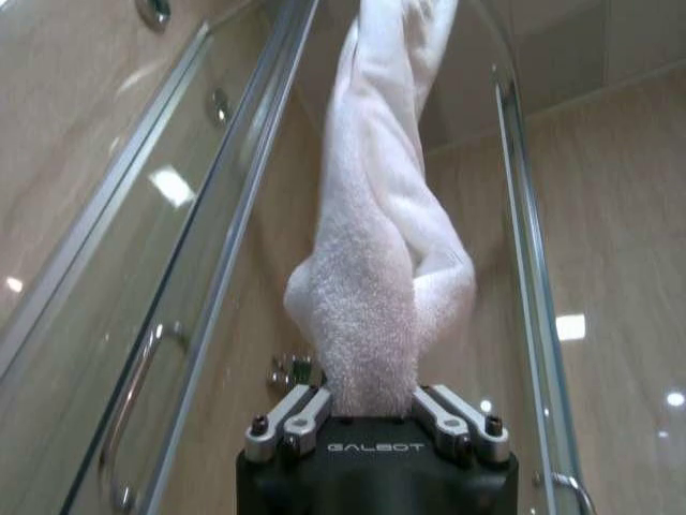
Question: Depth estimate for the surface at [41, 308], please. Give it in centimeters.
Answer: It's 64.1cm away.

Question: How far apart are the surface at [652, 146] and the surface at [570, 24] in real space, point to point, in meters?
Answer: 0.423m

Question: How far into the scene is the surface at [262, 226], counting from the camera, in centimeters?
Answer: Depth: 126.5cm.

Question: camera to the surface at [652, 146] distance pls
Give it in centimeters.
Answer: Looks like 118.8cm.

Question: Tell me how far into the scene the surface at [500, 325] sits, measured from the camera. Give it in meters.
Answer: Roughly 1.151m.

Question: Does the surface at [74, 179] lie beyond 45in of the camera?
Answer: No

